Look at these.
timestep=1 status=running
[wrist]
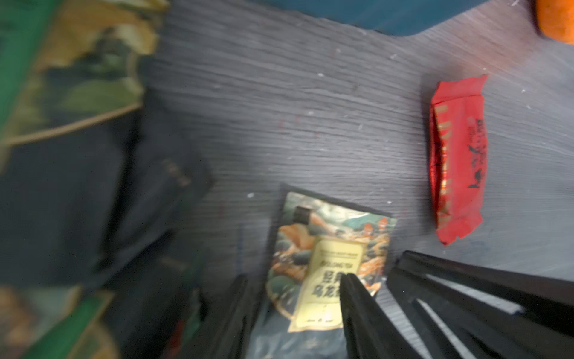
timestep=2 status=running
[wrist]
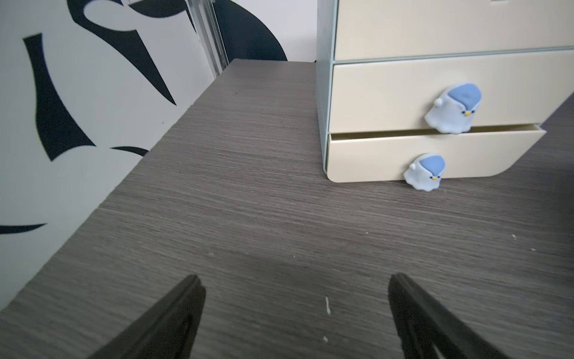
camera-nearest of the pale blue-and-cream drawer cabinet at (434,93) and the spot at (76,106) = The pale blue-and-cream drawer cabinet at (434,93)
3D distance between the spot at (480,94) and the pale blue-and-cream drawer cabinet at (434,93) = 3 cm
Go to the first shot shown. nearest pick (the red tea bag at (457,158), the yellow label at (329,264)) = The yellow label
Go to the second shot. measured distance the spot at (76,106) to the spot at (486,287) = 44 cm
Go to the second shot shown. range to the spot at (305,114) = 29 cm
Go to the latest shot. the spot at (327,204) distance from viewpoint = 19 cm
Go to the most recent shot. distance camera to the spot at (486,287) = 14 cm
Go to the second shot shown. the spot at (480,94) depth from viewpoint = 13 cm
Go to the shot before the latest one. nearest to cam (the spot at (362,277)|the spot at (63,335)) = The spot at (63,335)
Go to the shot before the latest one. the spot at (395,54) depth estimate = 12 cm
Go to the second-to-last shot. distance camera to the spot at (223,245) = 9 cm
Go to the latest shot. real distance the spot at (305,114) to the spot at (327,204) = 15 cm
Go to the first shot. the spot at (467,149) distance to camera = 14 cm
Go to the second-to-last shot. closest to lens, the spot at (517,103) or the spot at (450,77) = The spot at (450,77)
